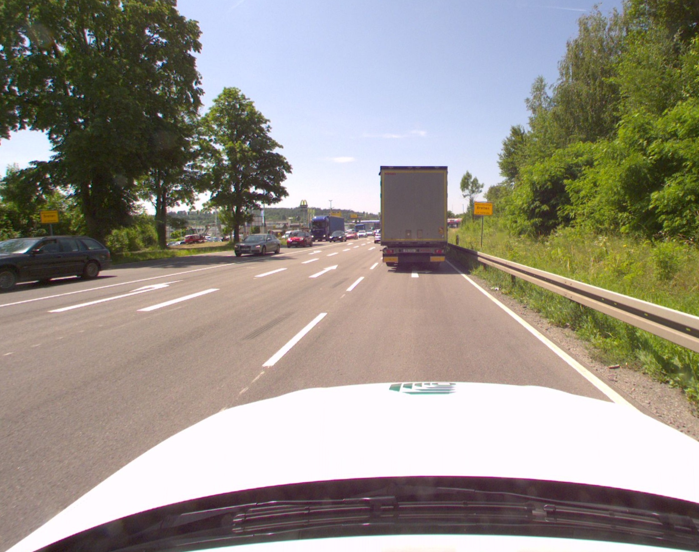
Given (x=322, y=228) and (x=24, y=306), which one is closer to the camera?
(x=24, y=306)

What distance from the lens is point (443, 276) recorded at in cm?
1375

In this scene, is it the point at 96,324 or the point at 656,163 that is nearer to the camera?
the point at 96,324

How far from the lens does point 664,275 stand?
25.4 ft

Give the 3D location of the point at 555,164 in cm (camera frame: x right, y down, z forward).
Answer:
(1008, -531, 1825)

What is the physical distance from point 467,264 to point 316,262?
7724 mm

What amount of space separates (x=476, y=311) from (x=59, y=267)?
13009 millimetres

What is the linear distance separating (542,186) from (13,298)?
1951cm

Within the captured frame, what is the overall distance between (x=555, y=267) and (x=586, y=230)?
2.39 metres

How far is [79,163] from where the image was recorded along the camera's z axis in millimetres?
23953

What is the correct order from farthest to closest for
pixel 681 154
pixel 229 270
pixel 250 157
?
1. pixel 250 157
2. pixel 229 270
3. pixel 681 154

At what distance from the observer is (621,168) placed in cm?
1094

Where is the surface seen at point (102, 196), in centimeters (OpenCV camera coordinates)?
(-1444, -490, 2703)

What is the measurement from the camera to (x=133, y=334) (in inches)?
275

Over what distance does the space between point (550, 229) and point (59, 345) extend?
1931 cm

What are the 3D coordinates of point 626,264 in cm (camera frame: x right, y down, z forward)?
(691, -24, 929)

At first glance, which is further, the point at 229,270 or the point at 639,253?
the point at 229,270

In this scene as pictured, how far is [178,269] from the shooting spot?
18.5 meters

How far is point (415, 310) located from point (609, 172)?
28.4 feet

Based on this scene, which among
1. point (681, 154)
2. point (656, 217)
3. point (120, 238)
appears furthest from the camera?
point (120, 238)

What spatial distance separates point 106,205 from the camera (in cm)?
2827

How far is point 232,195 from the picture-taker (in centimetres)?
4709

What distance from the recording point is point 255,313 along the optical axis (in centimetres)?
840
